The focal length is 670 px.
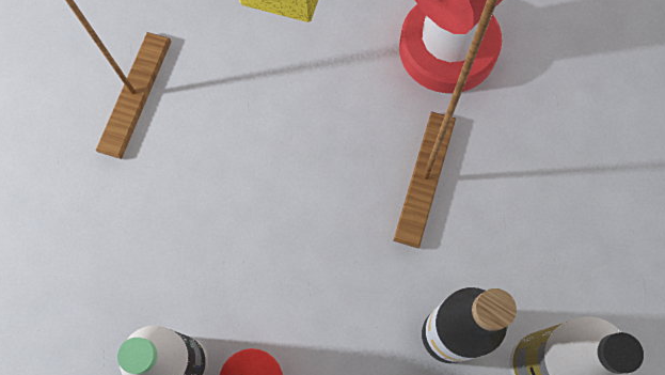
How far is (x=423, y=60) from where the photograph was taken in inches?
30.57

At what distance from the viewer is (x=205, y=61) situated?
0.82 meters

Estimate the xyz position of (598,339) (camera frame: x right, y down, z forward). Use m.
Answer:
(0.210, 0.120, 0.529)

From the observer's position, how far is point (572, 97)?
79.8 centimetres

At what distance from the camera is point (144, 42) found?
2.674 feet

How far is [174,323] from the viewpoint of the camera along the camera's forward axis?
2.385 feet

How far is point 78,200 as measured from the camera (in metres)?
0.77

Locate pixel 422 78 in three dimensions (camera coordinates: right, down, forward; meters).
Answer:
(0.105, -0.127, 0.785)

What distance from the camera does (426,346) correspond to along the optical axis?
70.2 cm

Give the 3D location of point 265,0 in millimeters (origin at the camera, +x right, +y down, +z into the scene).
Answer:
(-50, -139, 503)

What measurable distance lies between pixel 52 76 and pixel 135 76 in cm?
10.5

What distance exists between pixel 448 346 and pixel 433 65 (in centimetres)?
33.6

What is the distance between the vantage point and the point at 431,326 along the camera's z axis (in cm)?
63.5

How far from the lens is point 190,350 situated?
0.64m
